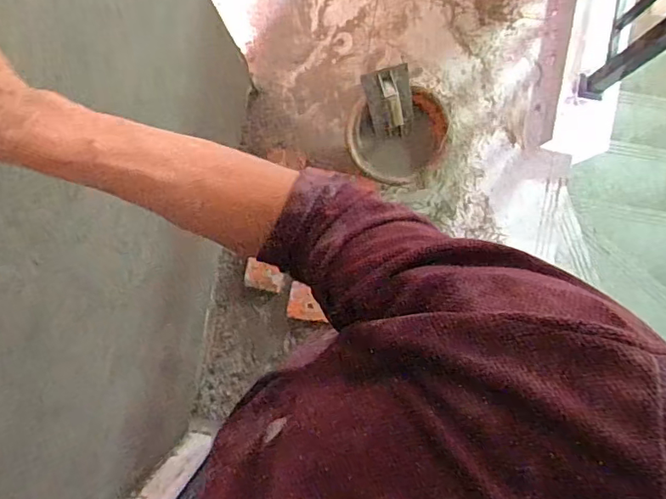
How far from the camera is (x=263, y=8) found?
141.8 cm

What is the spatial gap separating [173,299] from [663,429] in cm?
98.9

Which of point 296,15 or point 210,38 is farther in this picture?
point 296,15

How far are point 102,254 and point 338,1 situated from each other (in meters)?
1.002

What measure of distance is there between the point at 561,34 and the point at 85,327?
1.241 m

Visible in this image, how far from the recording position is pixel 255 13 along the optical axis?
4.634 feet

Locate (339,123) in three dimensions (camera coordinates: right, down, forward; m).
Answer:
(0.017, -0.334, 1.374)

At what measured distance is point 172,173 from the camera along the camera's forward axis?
1.186 feet

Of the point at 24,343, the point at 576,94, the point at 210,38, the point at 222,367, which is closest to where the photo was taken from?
the point at 24,343

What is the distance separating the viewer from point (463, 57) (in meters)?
1.352

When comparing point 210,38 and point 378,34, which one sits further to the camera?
point 378,34

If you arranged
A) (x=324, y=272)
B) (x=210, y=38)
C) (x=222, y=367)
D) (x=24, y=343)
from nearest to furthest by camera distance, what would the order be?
(x=324, y=272) < (x=24, y=343) < (x=210, y=38) < (x=222, y=367)

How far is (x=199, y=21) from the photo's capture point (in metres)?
0.885

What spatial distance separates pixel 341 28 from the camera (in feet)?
4.549

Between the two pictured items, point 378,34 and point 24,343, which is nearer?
point 24,343

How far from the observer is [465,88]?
135.5 cm

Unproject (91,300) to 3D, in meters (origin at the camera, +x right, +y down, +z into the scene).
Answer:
(-0.337, 0.072, 0.722)

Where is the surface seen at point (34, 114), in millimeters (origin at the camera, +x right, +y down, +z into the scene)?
(-187, -84, 325)

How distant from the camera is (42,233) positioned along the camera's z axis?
583 millimetres

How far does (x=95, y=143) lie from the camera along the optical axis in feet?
1.117

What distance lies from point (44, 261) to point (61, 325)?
0.103m

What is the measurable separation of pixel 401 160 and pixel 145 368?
2.479 ft

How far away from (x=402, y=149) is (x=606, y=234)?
118.8 centimetres
